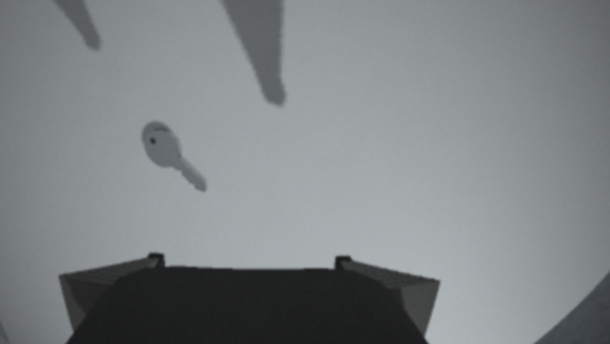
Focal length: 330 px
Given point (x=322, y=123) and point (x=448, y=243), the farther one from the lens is point (x=448, y=243).
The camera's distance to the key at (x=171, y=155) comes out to 170 mm.
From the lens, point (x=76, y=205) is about 204 mm away.
